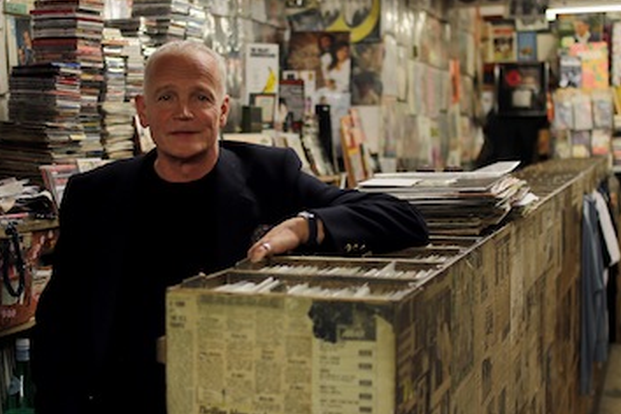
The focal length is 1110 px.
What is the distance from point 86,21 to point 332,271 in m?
2.46

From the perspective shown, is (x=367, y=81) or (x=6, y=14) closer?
(x=6, y=14)

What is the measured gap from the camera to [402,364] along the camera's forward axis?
1.55 m

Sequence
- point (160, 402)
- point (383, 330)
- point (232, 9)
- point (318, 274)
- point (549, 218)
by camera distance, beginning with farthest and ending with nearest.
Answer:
point (232, 9) → point (549, 218) → point (160, 402) → point (318, 274) → point (383, 330)

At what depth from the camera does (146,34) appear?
15.2 ft

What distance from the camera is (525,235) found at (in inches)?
119

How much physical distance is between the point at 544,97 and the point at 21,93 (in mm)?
7158

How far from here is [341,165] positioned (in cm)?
680

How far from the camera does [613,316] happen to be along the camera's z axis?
27.8 ft

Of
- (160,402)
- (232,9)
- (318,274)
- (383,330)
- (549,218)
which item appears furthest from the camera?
(232,9)

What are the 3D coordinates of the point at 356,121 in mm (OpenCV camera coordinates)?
(285, -525, 6863)

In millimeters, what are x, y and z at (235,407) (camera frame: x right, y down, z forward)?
(-108, 290, 1589)

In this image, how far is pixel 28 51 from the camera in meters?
4.14

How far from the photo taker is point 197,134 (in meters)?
2.44

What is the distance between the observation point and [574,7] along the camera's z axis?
958 cm

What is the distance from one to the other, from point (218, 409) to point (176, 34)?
11.1 feet

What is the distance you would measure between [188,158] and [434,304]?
34.5 inches

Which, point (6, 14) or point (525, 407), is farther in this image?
point (6, 14)

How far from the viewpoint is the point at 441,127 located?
365 inches

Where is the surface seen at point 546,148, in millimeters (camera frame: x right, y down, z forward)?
(2109, -526, 10050)

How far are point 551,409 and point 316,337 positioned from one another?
2588 millimetres

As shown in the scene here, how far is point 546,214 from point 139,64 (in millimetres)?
1715
